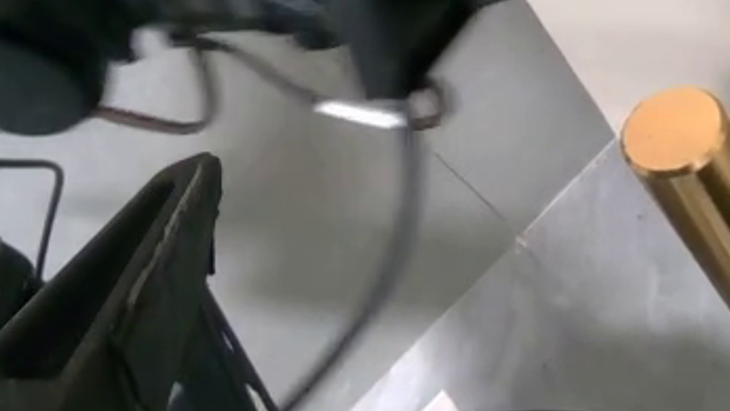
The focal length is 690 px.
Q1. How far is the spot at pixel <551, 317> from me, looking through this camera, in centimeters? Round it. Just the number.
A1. 87

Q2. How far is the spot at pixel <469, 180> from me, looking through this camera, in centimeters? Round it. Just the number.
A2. 80

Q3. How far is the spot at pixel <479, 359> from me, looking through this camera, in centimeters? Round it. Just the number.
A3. 92

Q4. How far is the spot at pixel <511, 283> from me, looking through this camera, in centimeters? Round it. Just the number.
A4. 93

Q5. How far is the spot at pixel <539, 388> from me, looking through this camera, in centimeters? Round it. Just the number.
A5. 84

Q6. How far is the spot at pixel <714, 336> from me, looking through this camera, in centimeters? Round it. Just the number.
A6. 72

